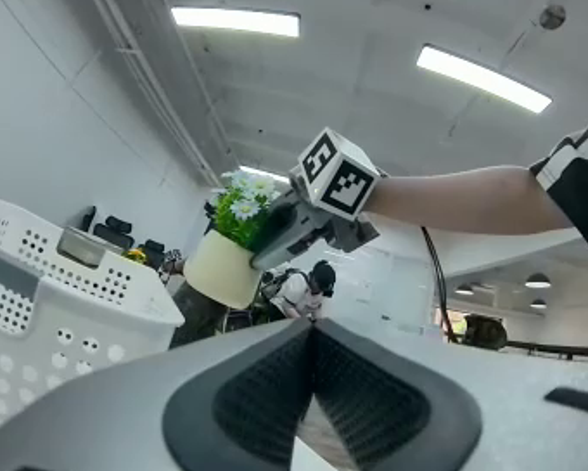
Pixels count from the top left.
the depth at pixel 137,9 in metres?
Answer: 2.15
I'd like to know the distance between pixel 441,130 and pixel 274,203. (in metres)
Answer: 3.85
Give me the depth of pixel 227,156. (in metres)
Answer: 5.60
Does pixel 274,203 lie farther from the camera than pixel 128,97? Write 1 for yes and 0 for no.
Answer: 0
